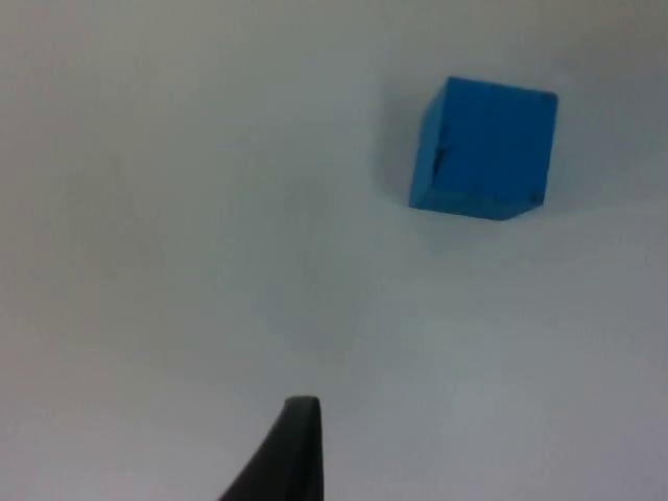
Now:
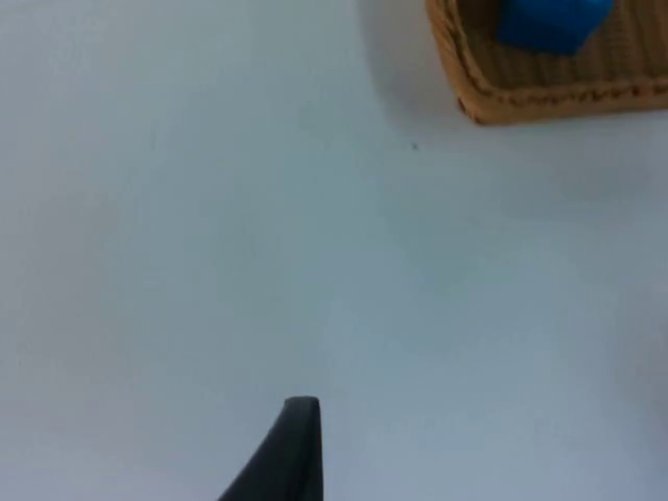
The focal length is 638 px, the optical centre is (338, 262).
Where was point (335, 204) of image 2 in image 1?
[409, 50]
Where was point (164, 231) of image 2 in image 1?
[218, 82]
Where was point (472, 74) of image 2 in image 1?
out of view
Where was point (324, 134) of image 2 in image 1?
out of view
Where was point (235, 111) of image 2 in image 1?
out of view
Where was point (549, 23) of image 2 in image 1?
out of view
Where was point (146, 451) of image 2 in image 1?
[210, 319]
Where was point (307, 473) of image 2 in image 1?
on the gripper
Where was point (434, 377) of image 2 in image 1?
[520, 245]
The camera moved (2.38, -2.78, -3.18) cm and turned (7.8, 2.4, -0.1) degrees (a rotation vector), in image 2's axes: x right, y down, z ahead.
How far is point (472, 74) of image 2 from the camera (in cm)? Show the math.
Match in image 1: out of view, so can't triangulate
Depth ≈ 32.3 cm
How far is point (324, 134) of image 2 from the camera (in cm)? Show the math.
Match in image 1: out of view, so can't triangulate
Depth ≈ 37.9 cm
